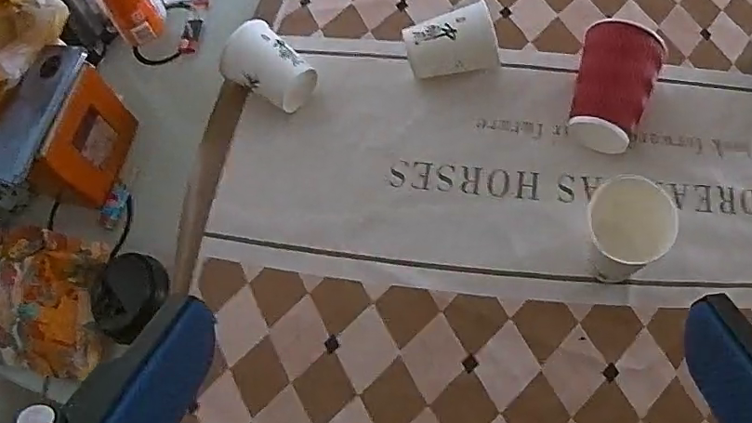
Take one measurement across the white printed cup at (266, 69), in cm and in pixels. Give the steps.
Actual span ≈ 6.2 cm
Endpoints: (249, 88), (290, 45)
Span in the image = √((290 - 249)² + (88 - 45)²) = 59 px
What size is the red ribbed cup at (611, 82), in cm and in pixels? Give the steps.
Actual span ≈ 12.8 cm
Endpoints: (587, 146), (634, 23)
Span in the image = √((634 - 587)² + (146 - 23)²) = 132 px
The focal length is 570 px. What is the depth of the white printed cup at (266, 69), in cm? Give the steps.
Distance = focal length × actual span / span in the image = 570 × 6.2 / 59 = 59.9 cm
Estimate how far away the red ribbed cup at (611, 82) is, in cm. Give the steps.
Distance = focal length × actual span / span in the image = 570 × 12.8 / 132 = 55.3 cm
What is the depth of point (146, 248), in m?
0.523
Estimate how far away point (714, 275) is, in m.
0.485
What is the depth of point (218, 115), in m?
0.593
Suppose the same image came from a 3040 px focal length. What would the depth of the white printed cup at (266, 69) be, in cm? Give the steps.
Distance = focal length × actual span / span in the image = 3040 × 6.2 / 59 = 319.5 cm
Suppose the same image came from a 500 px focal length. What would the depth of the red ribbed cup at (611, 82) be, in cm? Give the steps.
Distance = focal length × actual span / span in the image = 500 × 12.8 / 132 = 48.5 cm
